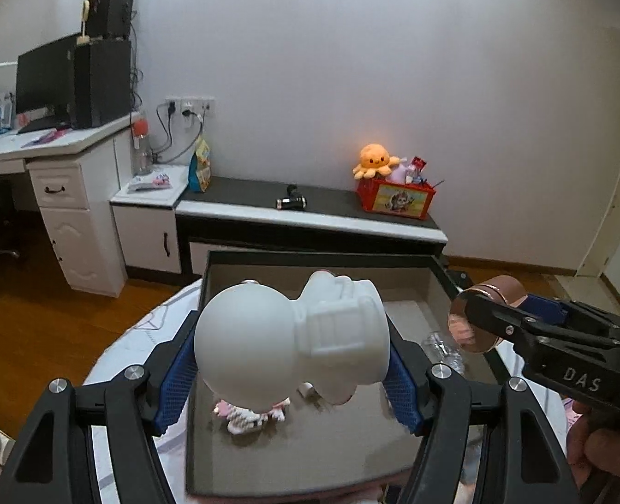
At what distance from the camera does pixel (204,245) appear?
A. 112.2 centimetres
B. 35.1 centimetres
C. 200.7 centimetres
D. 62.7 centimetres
A

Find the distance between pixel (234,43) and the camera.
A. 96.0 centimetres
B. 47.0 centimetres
A

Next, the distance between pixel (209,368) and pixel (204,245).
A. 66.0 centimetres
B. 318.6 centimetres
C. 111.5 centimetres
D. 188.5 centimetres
C

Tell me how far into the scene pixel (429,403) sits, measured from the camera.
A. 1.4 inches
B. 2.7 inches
B

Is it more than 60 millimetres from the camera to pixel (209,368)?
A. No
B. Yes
B

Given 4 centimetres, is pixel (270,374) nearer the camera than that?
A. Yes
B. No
B

